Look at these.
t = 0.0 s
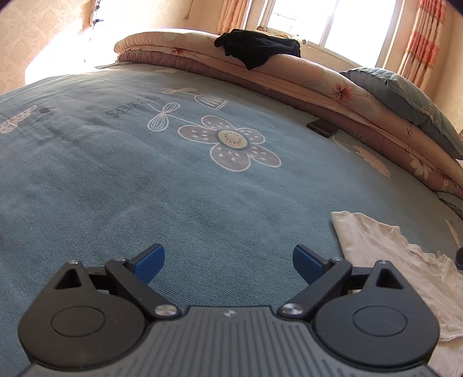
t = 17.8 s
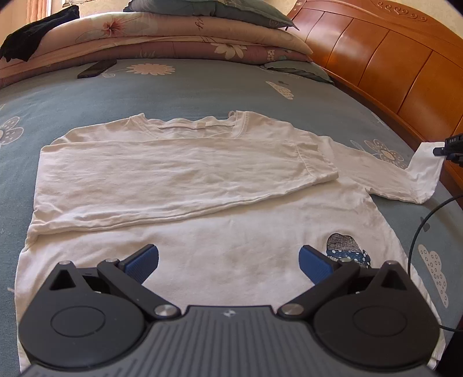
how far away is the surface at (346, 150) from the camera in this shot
~39.4 cm
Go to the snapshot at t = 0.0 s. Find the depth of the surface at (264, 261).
~18.4 cm
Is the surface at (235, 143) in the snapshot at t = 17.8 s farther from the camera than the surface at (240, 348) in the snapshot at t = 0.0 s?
Yep
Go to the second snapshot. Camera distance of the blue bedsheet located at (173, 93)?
~42.2 cm
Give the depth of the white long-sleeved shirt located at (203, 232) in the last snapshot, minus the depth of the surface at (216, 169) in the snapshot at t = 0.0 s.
-6.8 cm
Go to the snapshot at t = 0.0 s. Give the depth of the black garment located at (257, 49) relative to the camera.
~60.0 cm
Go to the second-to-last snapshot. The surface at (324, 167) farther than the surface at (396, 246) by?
~11.5 cm
